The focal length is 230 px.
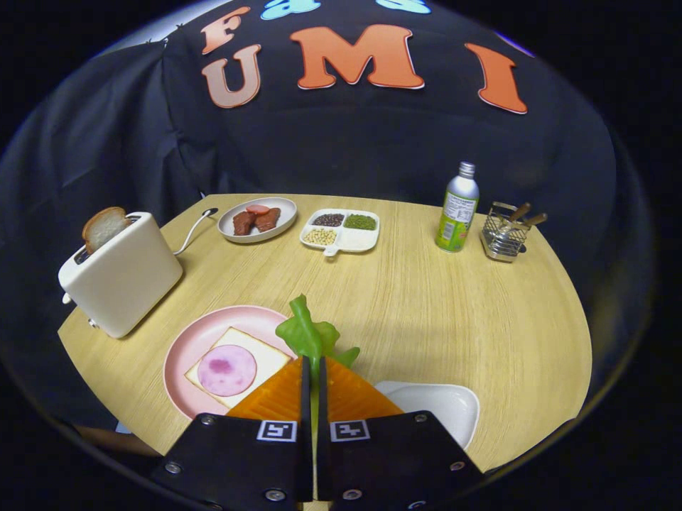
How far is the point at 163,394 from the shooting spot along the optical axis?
7.77 inches

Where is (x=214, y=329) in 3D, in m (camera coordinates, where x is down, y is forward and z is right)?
(0.124, 0.288, -0.182)

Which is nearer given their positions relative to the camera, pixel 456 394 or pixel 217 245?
pixel 456 394

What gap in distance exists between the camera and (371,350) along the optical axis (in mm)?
277

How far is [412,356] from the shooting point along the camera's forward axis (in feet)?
0.867

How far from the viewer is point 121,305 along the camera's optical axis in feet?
0.816

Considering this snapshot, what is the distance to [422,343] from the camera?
280mm

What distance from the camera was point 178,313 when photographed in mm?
329

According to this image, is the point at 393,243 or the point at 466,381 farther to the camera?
the point at 393,243

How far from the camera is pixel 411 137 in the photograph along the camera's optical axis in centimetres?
56.5

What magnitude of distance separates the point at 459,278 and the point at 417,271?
82 millimetres

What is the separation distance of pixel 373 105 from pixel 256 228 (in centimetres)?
52.0

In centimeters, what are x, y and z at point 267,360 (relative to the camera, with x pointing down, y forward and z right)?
(14.0, 23.4, -8.2)

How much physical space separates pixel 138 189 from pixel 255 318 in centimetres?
104.4

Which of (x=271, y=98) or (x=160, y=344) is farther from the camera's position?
(x=271, y=98)

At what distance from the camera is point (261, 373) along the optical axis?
219mm

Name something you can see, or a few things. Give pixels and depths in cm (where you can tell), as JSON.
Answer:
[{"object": "toaster", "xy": [121, 280], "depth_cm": 24.7}, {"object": "bread", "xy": [266, 355], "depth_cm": 24.1}, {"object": "greens", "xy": [309, 333]}, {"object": "table", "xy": [458, 319], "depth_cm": 30.7}, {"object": "wire rack", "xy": [504, 234]}, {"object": "bottle", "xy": [457, 207], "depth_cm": 38.0}]

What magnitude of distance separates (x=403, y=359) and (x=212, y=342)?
26.3 centimetres
